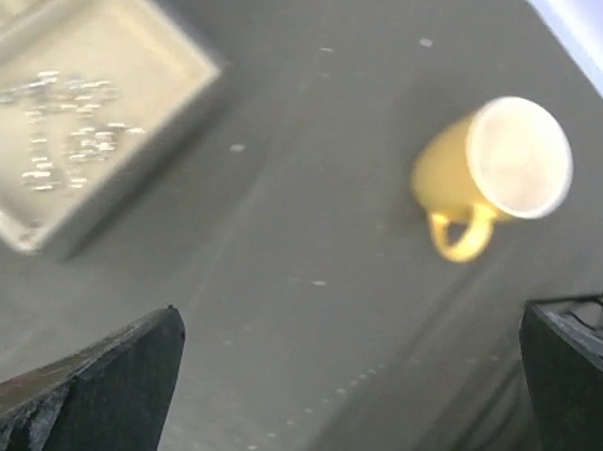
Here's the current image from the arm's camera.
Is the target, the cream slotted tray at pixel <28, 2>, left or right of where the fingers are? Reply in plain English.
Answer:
Relative to the gripper, the cream slotted tray at pixel <28, 2> is on the left.
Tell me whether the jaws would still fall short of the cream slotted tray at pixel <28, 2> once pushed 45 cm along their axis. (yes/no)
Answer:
No
